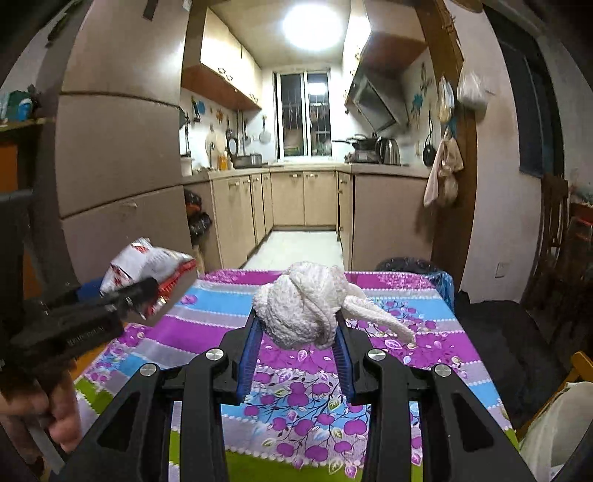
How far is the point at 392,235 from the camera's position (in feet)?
3.948

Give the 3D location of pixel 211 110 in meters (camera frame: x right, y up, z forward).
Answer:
(-0.939, 1.591, 2.048)

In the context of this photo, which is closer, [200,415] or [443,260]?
[200,415]

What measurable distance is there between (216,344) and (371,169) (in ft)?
3.547

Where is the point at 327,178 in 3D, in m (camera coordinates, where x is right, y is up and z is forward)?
(0.366, 0.884, 2.571)

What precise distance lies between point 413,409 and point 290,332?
230 millimetres

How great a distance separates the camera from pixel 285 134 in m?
2.918

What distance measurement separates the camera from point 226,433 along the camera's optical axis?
0.191m

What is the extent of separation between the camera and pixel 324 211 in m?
2.729

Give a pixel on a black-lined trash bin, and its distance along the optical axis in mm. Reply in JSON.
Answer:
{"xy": [411, 267], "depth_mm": 1063}

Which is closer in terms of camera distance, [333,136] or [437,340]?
[437,340]

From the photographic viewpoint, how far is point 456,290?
0.983 m

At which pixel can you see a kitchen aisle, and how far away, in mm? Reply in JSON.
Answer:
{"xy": [297, 248], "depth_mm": 2256}

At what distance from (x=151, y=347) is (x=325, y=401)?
30.0cm

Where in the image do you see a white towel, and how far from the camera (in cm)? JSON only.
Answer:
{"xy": [304, 304], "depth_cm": 10.5}

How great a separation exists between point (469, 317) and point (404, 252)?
553 millimetres

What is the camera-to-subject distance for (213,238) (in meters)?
1.336

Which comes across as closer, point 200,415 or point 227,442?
point 200,415

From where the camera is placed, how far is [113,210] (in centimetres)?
49.5

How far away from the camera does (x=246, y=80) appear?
78.25 inches

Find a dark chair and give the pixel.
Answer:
(556, 267)
